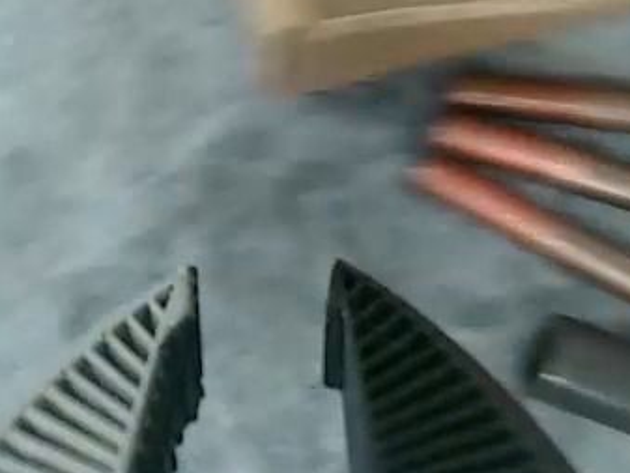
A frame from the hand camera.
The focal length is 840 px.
Q1. Need the closer of the spot at pixel [329, 25] and the sleeve at pixel [619, 384] to the camera.
Options: the spot at pixel [329, 25] | the sleeve at pixel [619, 384]
A1. the spot at pixel [329, 25]

Q2. Say whether the spot at pixel [286, 122] is located less than 89 mm from the camera that shot this.
Options: Yes | No
A2. No

Q3. Estimate depth: the spot at pixel [408, 81].
Options: 41 mm | 387 mm | 183 mm | 87 mm
A3. 183 mm

Q4. is the spot at pixel [206, 279] further away than 70 mm from cam
Options: No | Yes
A4. Yes

Q5. The spot at pixel [329, 25] from the sleeve at pixel [619, 384], distance?
Options: 90 mm | 180 mm
A5. 90 mm

